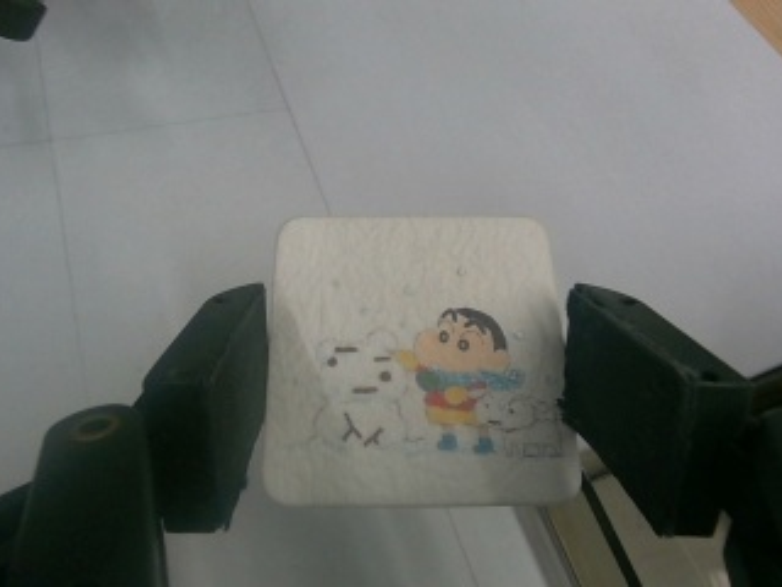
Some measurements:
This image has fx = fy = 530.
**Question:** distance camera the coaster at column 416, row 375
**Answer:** 0.087 m

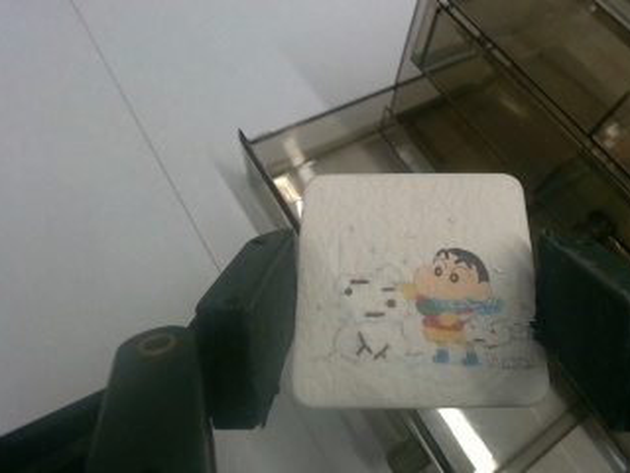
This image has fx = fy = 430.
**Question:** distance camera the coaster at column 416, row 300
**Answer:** 0.087 m

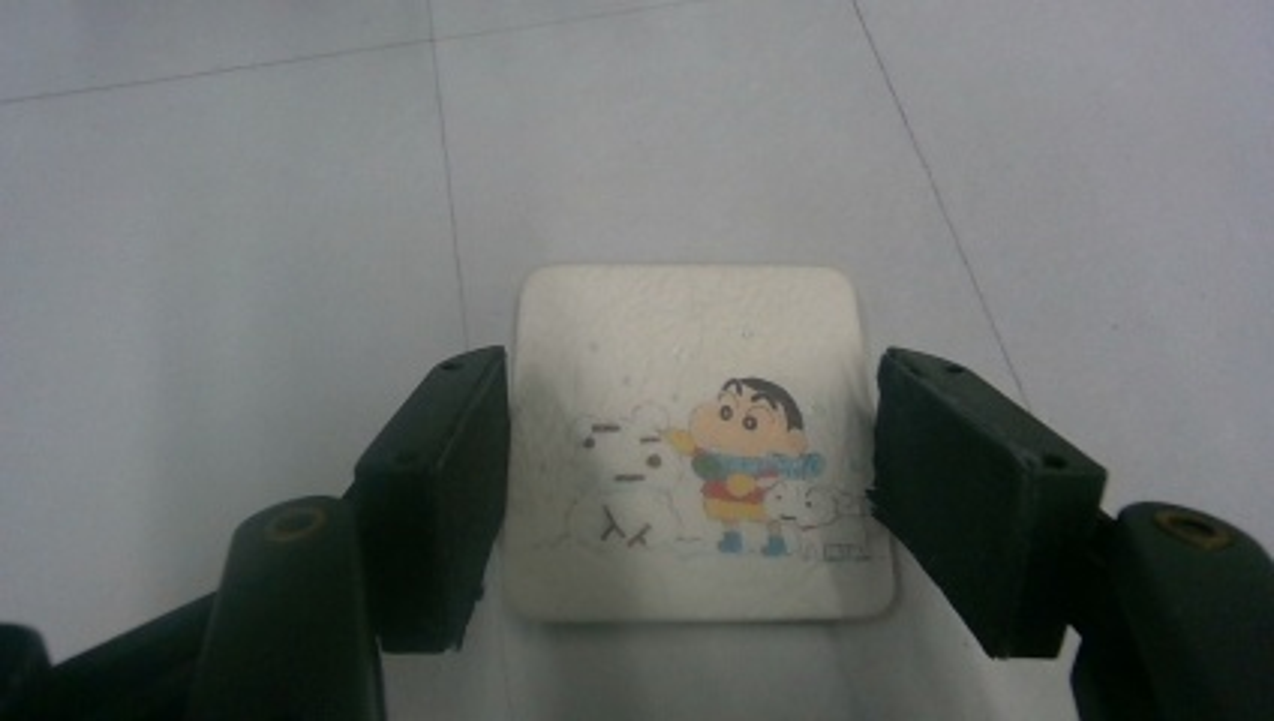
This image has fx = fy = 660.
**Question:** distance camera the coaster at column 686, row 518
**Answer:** 0.085 m

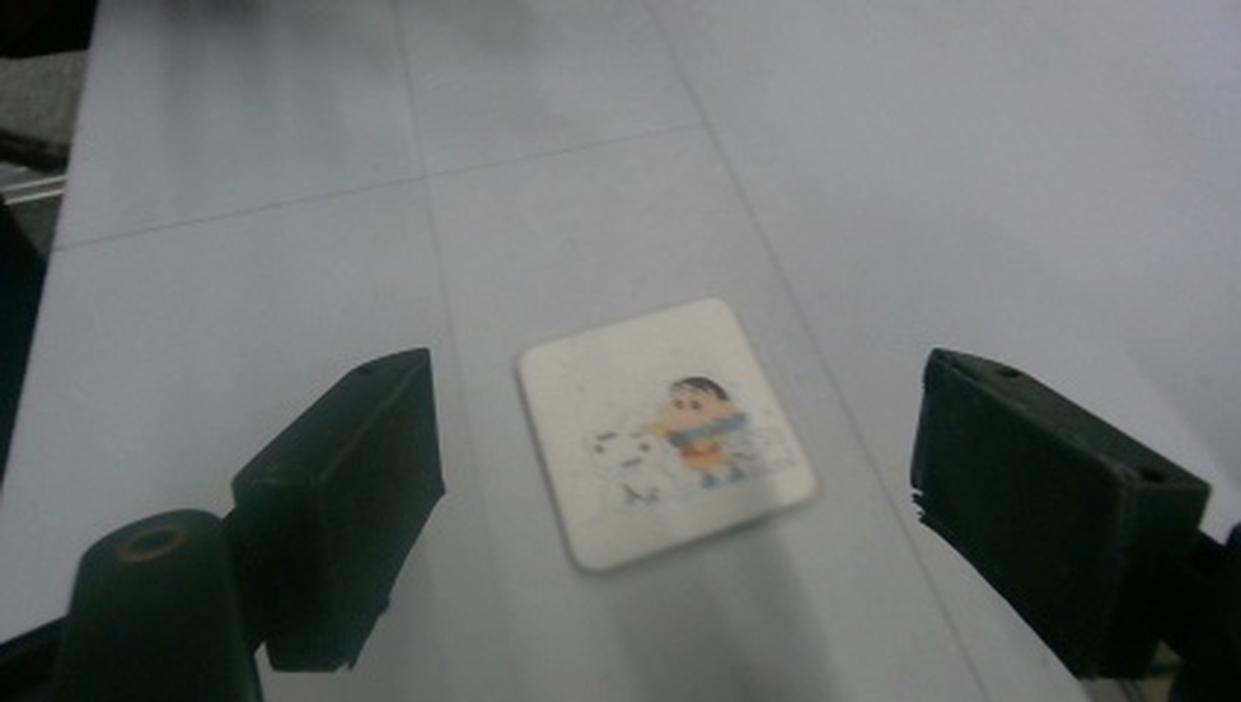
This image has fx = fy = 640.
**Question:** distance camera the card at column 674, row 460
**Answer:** 0.146 m

